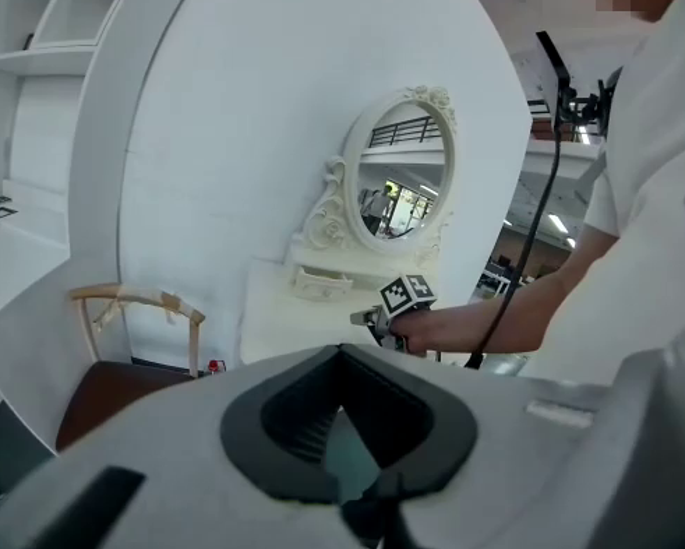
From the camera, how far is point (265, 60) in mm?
475

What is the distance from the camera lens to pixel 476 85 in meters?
0.766

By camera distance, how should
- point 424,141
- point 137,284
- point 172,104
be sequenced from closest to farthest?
point 172,104, point 137,284, point 424,141

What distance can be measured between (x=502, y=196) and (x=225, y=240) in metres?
1.683

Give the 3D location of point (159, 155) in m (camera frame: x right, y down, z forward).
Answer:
(-0.632, -0.393, 0.509)

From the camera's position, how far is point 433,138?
0.833 meters

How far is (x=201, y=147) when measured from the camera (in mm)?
551

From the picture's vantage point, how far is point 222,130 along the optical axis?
1.804 feet

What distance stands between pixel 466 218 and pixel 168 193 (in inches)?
58.00

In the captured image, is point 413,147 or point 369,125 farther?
point 413,147

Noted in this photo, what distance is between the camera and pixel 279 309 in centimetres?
56.2

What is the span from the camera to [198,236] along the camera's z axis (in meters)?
0.680

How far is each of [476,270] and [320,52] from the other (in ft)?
5.156

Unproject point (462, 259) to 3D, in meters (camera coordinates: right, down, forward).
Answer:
(0.776, -0.085, 1.266)

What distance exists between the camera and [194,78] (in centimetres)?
43.0

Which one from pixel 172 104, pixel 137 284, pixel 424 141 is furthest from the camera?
pixel 424 141

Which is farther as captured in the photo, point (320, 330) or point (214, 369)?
point (214, 369)

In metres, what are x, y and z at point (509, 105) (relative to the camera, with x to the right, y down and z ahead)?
(1.114, -1.051, 0.901)

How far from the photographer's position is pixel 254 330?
45.1cm

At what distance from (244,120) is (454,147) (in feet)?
3.085

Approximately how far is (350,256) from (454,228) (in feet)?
2.240

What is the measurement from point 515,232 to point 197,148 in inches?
269.53

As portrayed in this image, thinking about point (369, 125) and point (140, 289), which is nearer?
point (140, 289)
